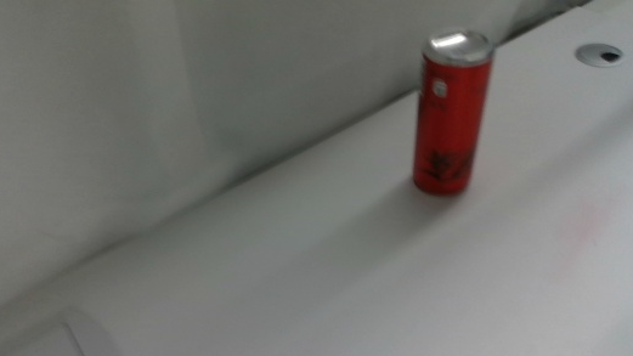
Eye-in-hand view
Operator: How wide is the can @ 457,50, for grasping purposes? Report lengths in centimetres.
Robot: Something like 5.2 cm.
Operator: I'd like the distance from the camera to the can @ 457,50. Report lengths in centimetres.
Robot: Close to 41.7 cm.
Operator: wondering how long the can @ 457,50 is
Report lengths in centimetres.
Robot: I make the can @ 457,50 about 13.5 cm.
